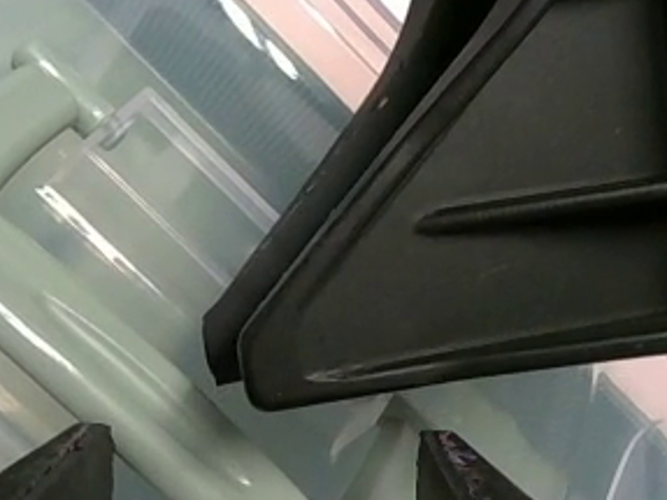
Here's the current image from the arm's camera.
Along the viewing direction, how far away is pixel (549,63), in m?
0.142

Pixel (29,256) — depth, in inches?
6.2

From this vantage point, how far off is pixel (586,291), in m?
0.143

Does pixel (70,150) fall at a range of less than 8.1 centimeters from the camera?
no

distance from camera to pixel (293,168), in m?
0.212

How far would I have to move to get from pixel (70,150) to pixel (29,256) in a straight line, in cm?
2.9

